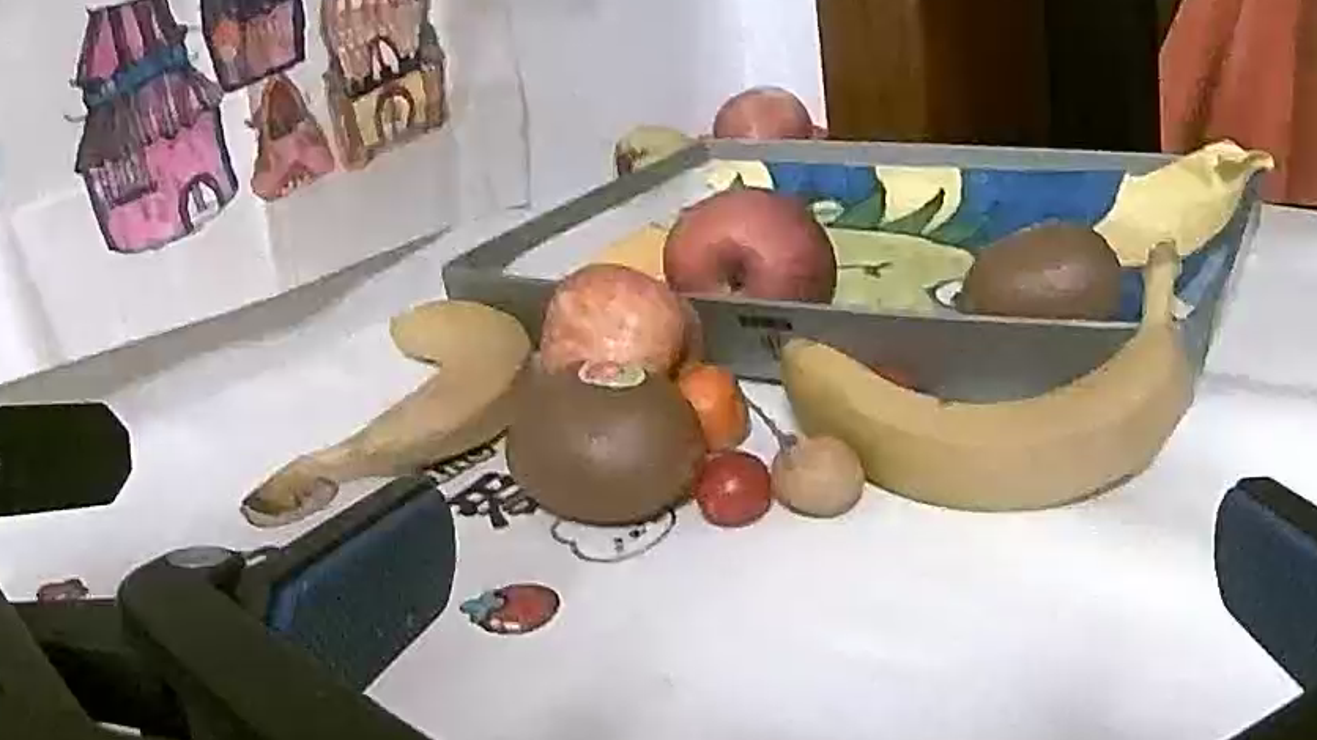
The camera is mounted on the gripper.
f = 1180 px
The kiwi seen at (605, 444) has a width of 3 in.
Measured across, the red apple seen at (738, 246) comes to 2 in.
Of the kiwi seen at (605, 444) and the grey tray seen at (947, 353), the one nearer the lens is the kiwi.
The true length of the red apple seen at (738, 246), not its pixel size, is 3 in.
